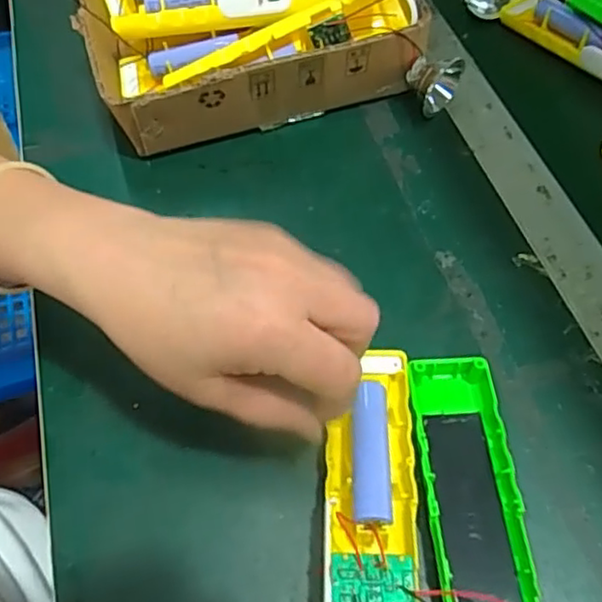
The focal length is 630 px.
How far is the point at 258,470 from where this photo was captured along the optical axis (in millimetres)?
331

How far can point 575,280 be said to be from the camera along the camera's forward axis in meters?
0.37

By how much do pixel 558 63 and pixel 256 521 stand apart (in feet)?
1.27

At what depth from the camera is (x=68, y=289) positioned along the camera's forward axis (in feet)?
0.83

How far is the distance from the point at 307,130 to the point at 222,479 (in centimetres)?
24.2

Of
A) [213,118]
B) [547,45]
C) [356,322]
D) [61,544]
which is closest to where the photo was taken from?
[356,322]

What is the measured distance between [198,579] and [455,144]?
0.31 metres

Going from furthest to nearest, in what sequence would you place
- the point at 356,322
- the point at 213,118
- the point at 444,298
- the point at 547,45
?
the point at 547,45 > the point at 213,118 > the point at 444,298 > the point at 356,322

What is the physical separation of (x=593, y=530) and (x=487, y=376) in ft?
0.27

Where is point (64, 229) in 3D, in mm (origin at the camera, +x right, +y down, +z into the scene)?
(-98, -30, 260)

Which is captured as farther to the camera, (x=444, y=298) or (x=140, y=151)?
(x=140, y=151)

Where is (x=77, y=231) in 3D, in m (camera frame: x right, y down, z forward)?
(-0.092, -0.029, 0.258)

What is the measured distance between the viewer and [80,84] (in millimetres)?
461

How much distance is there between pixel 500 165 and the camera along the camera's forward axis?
41.6cm

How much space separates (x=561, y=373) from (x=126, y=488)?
23.6cm

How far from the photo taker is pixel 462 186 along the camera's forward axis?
1.343 ft

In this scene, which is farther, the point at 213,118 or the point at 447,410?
the point at 213,118

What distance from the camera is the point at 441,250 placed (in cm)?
39.0

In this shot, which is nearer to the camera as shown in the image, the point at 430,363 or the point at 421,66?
the point at 430,363

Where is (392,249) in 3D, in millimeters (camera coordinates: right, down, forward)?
(56, -33, 389)

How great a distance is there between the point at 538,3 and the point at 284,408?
1.281 feet

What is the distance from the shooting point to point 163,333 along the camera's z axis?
23.8 cm

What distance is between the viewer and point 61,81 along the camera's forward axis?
0.47 m
